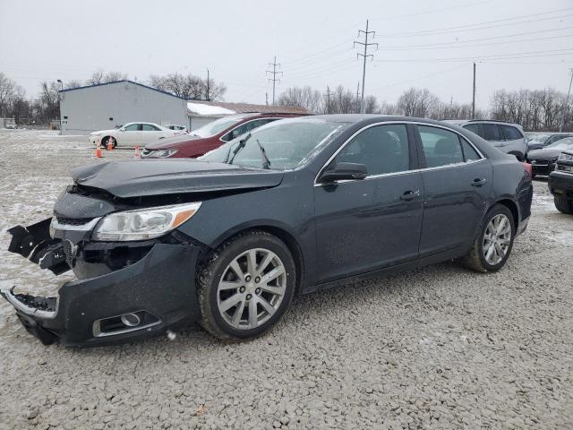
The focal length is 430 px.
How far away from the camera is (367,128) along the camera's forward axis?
355 centimetres

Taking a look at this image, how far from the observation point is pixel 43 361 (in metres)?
2.58

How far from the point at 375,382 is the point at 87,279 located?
1.76 metres

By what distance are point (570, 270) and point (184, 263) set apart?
4.28m

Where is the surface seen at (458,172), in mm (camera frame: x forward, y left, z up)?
(4055, -1642, 405)

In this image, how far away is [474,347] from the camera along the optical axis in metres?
2.94

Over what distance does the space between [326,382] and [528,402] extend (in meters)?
1.12

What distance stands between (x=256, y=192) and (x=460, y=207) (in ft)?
7.11

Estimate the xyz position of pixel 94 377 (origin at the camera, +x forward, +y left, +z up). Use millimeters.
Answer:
(2449, 1105, -935)

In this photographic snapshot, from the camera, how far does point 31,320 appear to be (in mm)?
2535

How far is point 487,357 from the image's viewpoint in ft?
9.20

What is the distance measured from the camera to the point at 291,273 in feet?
9.71

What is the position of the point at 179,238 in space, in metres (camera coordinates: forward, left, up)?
(2.55, 0.64, -0.14)

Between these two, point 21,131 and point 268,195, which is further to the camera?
point 21,131

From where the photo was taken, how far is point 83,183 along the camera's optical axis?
9.41ft

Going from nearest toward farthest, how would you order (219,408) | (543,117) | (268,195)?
(219,408) < (268,195) < (543,117)

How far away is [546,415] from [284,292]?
5.38 feet

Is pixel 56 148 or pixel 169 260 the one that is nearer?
pixel 169 260

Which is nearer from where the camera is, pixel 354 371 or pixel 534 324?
pixel 354 371

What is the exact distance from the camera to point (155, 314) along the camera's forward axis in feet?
8.20

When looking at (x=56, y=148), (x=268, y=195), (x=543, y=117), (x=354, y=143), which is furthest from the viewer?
(x=543, y=117)

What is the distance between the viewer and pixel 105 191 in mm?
2633

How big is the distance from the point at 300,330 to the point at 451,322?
3.92 ft
